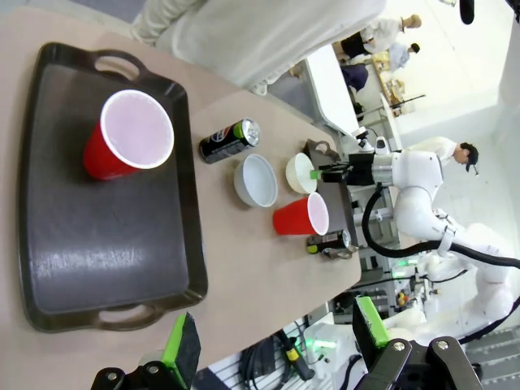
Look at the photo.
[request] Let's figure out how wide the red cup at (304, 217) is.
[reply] ~7.8 cm
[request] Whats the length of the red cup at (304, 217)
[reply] ~12.6 cm
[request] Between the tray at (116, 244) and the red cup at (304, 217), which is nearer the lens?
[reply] The tray
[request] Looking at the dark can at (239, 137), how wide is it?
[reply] ~5.0 cm
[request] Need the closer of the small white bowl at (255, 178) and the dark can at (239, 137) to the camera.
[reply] The dark can
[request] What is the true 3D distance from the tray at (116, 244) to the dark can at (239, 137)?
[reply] ~25.6 cm
